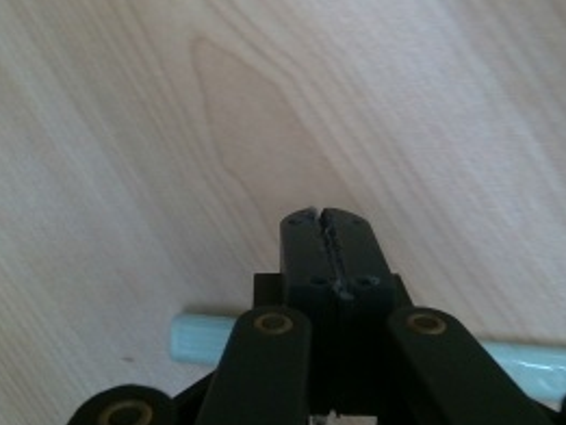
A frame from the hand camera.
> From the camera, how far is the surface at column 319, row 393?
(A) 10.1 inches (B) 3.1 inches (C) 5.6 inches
(B) 3.1 inches
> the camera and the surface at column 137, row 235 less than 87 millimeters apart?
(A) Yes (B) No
(B) No
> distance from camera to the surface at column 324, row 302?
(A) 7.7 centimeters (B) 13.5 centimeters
(A) 7.7 centimeters
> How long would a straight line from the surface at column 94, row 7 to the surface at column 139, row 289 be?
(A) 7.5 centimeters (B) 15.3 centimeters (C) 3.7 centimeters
(A) 7.5 centimeters
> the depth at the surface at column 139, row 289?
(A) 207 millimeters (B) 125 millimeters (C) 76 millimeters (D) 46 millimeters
(B) 125 millimeters
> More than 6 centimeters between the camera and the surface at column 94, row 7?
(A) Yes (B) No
(A) Yes
